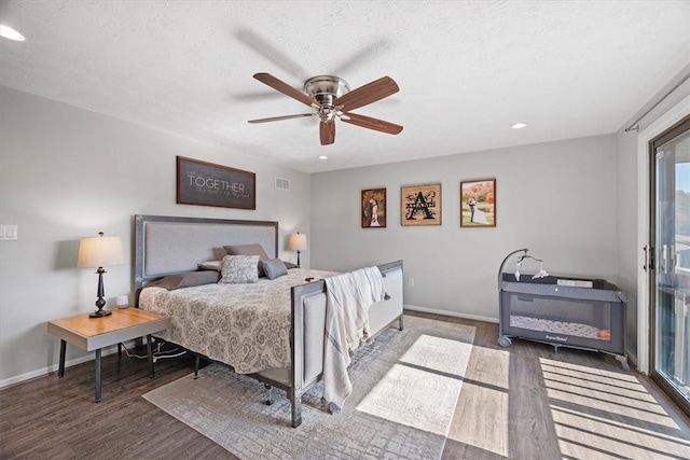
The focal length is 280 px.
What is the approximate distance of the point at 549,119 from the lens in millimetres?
2881

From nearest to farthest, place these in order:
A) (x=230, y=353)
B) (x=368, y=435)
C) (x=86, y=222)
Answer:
(x=368, y=435) < (x=230, y=353) < (x=86, y=222)

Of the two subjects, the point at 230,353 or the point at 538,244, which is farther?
the point at 538,244

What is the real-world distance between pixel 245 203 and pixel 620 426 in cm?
435

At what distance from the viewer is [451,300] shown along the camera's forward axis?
13.8 ft

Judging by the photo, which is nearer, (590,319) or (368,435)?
(368,435)

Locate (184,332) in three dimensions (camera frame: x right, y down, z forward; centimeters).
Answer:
(-140, 89, 248)

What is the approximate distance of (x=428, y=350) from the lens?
2975 mm

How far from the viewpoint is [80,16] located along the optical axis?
5.00ft

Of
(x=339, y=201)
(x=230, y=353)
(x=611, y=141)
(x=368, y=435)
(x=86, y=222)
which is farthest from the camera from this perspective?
(x=339, y=201)

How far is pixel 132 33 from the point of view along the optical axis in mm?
1650

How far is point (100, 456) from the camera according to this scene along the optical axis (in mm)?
1589

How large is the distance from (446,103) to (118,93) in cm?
281

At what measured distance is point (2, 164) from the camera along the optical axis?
7.42 ft

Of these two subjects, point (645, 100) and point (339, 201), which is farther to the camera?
point (339, 201)

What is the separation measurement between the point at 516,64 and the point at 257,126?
242 centimetres

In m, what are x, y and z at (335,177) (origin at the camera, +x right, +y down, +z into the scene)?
(-0.17, -0.97, 5.25)

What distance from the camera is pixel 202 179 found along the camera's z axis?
3.67 m

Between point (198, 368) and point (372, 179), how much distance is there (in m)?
3.62

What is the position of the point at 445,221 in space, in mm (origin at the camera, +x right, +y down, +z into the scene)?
(1504, -129, 4250)

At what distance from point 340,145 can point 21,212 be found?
3.14m

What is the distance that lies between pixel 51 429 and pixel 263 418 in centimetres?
132

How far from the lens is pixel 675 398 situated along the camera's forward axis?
2.06m
